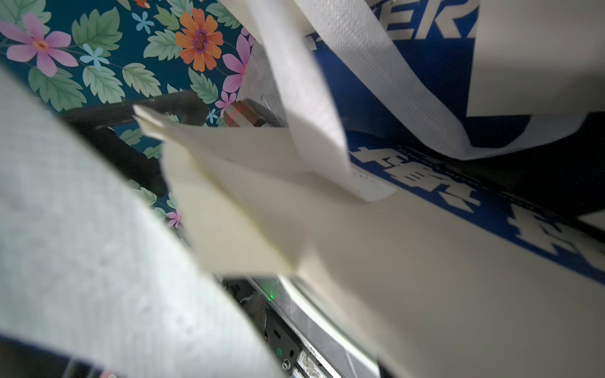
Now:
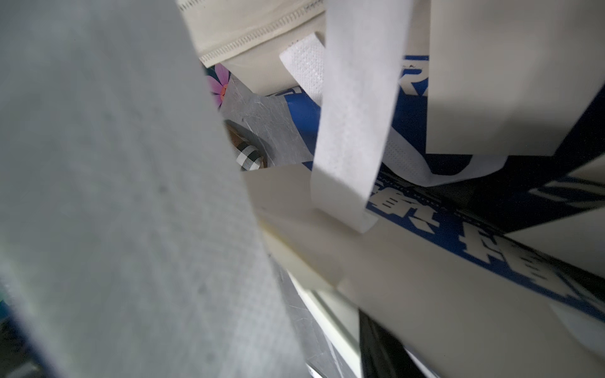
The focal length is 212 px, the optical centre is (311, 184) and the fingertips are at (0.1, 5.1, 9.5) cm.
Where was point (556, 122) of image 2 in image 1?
out of view
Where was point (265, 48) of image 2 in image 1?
out of view
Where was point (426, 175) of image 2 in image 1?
[465, 148]
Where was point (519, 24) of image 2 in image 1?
out of view
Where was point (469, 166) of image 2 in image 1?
[525, 133]
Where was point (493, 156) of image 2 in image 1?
[563, 115]
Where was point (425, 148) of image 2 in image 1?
[466, 110]
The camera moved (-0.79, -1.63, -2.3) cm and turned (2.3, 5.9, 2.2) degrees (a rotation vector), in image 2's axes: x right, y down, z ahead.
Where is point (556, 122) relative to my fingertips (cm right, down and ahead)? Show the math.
In image 1: out of view, so can't triangulate
Depth by eye ≈ 9.6 cm
Right of the camera ≈ 11.1 cm
Down from the camera ≈ -2.6 cm
Offset = (right, down, depth) - fingertips = (11.1, -2.6, 9.6) - (0.1, 5.1, 9.5) = (11.0, -7.7, 0.1) cm
Is that point where the fingertips would close? no
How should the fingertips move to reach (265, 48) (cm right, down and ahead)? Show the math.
In image 1: out of view, so can't triangulate
Depth by eye ≈ 11.6 cm
Right of the camera ≈ -2.6 cm
Down from the camera ≈ -6.9 cm
Offset = (right, down, depth) - fingertips = (-2.6, -6.9, 11.6) - (0.1, 5.1, 9.5) = (-2.7, -12.0, 2.1) cm
Is that point where the fingertips would close? no
